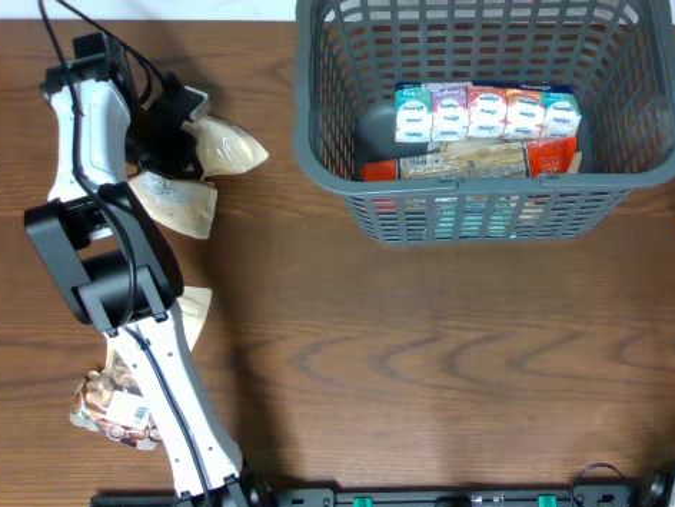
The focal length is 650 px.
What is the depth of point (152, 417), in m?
0.65
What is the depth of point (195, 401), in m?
0.66
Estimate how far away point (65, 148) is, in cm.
63.8
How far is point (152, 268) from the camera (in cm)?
60.9
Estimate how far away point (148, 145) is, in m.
0.84
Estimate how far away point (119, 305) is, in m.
0.62
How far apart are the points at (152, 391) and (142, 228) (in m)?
0.17
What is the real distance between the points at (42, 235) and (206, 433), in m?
0.25
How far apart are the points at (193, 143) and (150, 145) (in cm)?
5.9
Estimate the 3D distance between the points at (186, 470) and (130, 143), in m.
0.41
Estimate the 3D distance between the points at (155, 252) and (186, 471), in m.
0.23
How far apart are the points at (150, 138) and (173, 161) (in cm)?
5.0
